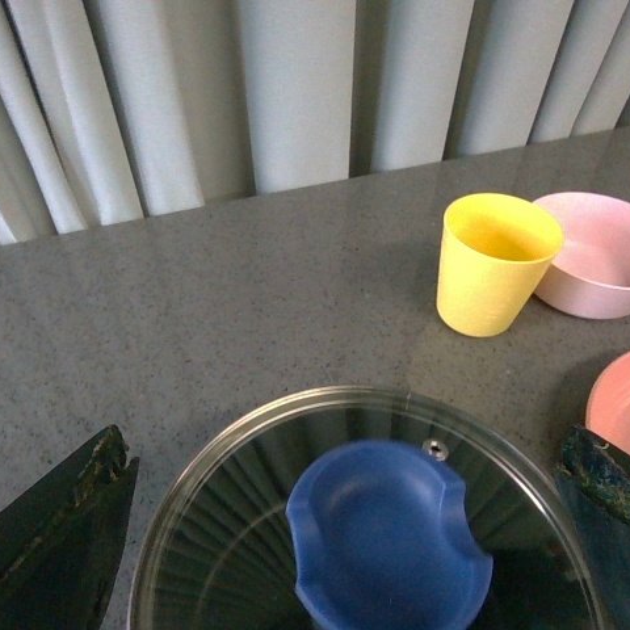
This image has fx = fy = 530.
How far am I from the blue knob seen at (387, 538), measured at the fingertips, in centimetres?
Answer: 7.4cm
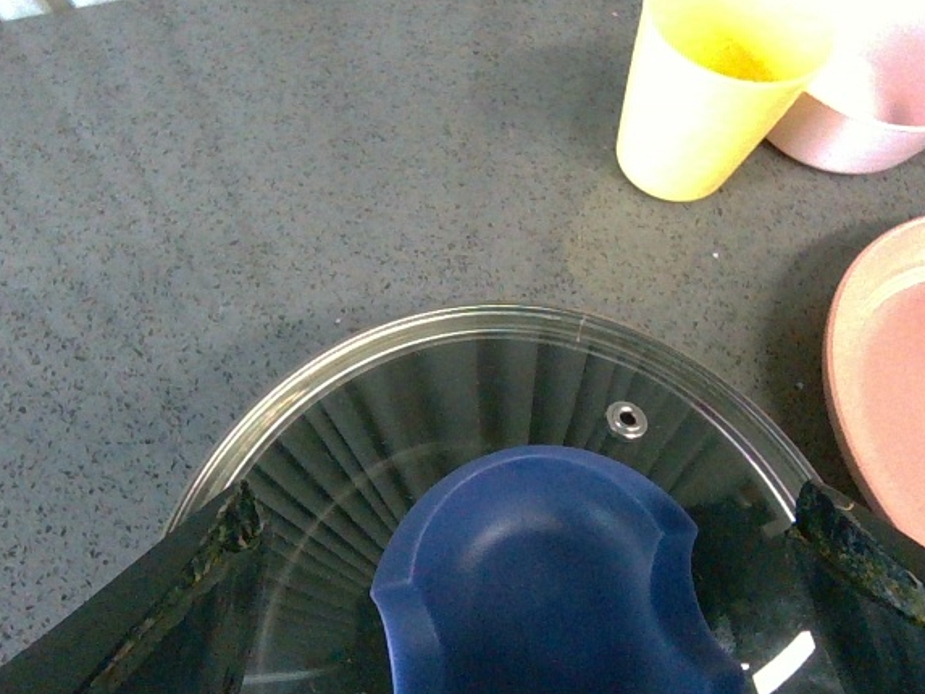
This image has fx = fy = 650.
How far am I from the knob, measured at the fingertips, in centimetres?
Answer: 2.1cm
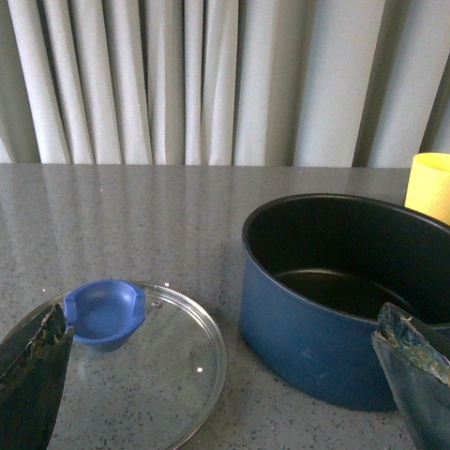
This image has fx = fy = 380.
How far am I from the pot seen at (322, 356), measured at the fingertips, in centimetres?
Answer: 15.4cm
